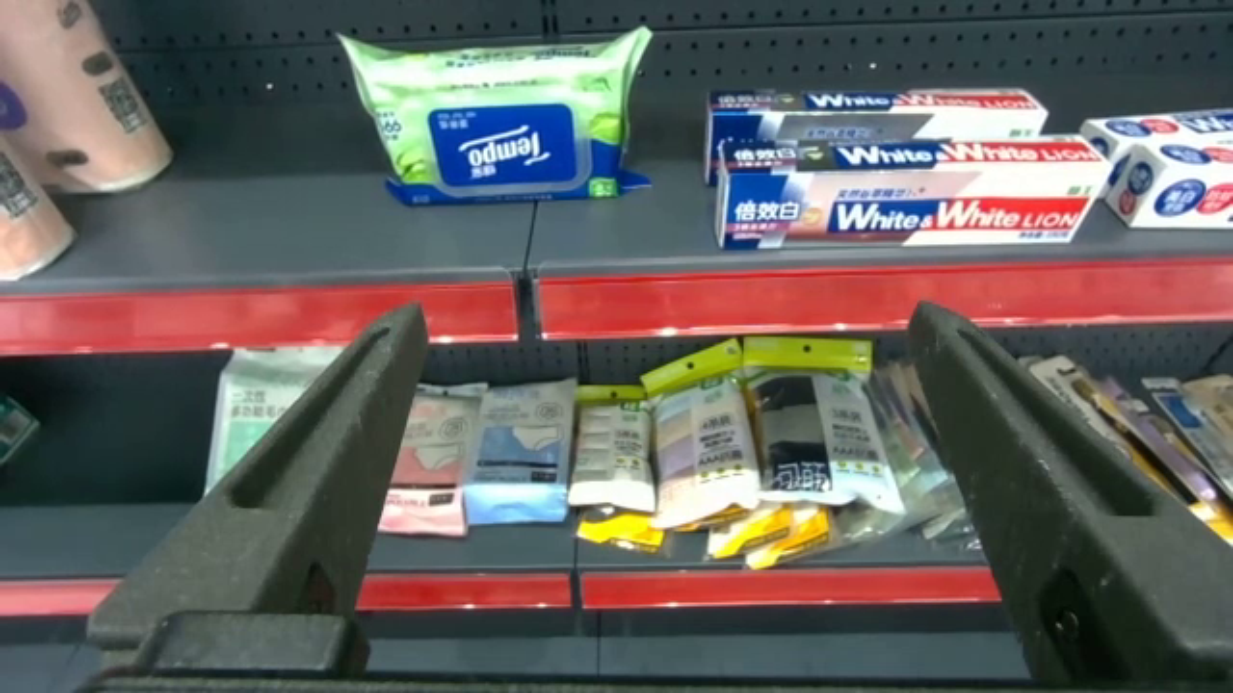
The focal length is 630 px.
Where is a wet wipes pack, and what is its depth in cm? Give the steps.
Pixel: (503, 118)
Opposite edges: (375, 120), (627, 112)
Size in the image = √((627 - 375)² + (120 - 112)²) = 252 px
Actual size ≈ 16.4 cm
Depth = focal length × actual size / size in the image = 630 × 16.4 / 252 = 41.0 cm
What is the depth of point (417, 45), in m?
0.58
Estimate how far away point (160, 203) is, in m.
0.48
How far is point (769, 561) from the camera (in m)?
0.66
